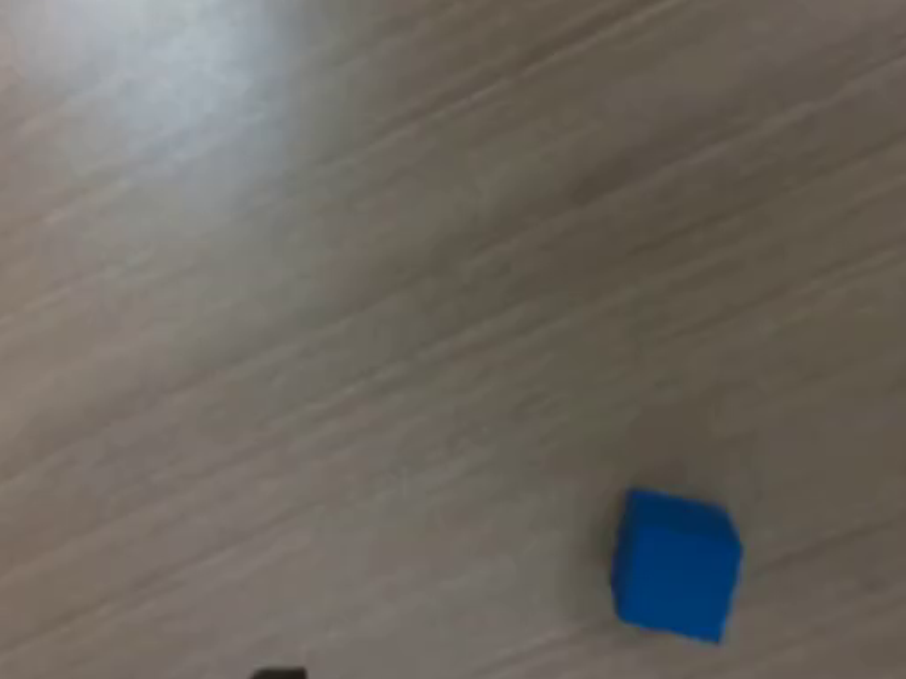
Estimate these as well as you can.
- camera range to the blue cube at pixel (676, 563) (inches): 10.4
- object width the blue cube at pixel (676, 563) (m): 0.031
